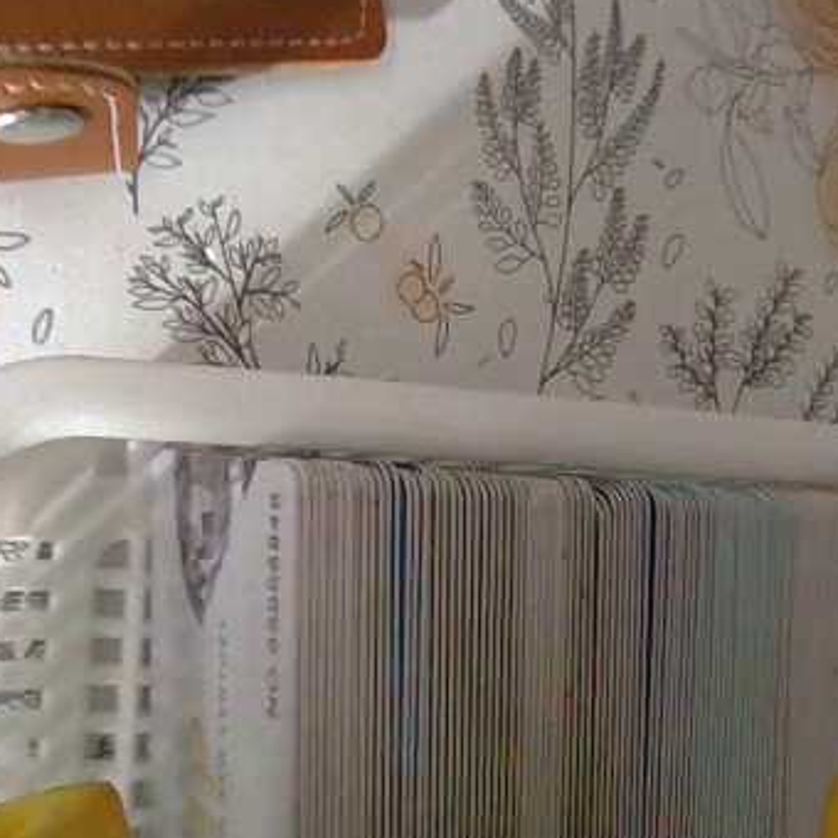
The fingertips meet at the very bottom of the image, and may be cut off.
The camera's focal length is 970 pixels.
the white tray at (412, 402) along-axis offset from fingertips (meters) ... 0.041
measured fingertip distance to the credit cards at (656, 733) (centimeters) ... 3.0
